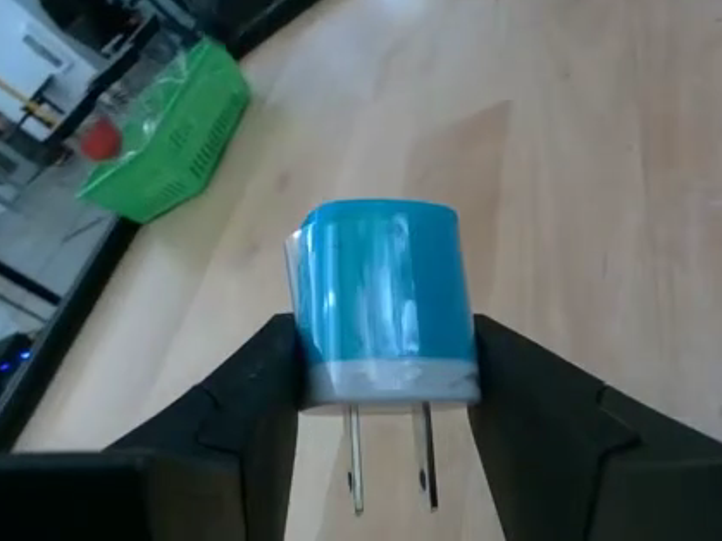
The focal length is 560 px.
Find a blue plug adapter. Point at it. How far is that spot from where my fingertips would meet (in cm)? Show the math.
Where the fingertips would meet: pixel (378, 334), depth ~ 11.0 cm
Blue plug adapter: pixel (385, 304), depth ~ 8.7 cm
Forward = object depth - fingertip depth = 8.7 - 11.0 = -2.3 cm
Right of the fingertips ~ -0.1 cm
Down from the fingertips ~ -0.9 cm
Total distance = sqrt(forward**2 + right**2 + down**2) = sqrt((-2.3)**2 + (-0.1)**2 + (-0.9)**2) = 2.5 cm
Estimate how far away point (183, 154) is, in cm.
40.2
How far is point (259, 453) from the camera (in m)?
0.067
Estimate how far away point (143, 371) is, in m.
0.302
